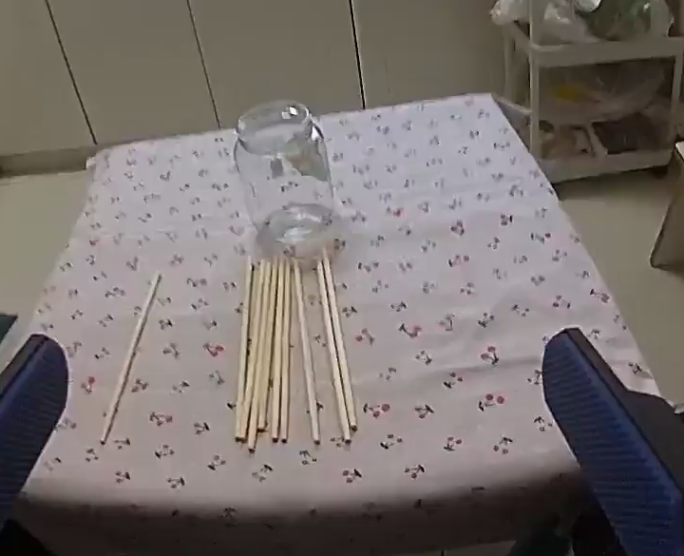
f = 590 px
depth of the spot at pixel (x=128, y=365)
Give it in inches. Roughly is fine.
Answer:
18 in
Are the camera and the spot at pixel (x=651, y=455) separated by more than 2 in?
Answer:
yes
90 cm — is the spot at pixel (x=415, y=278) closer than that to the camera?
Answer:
yes
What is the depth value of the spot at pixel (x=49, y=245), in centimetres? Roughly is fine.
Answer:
132 cm
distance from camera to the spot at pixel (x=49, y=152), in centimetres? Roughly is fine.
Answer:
152 cm
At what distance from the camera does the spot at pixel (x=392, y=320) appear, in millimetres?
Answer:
473 mm
